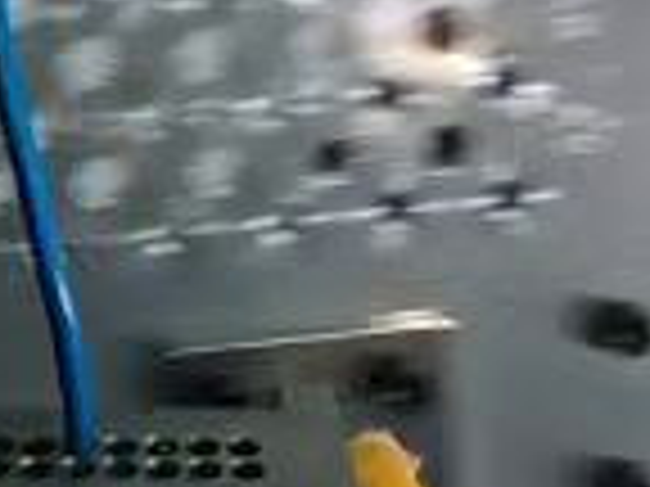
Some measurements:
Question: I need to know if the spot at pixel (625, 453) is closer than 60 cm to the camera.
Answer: yes

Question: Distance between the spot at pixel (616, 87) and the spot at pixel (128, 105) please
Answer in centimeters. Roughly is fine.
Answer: 8 cm

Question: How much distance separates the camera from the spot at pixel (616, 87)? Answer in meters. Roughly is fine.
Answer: 0.25 m

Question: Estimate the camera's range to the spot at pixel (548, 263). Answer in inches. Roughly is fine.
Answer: 10 in

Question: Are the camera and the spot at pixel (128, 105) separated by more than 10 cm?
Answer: yes

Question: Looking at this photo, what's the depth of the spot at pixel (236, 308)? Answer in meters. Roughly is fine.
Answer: 0.24 m

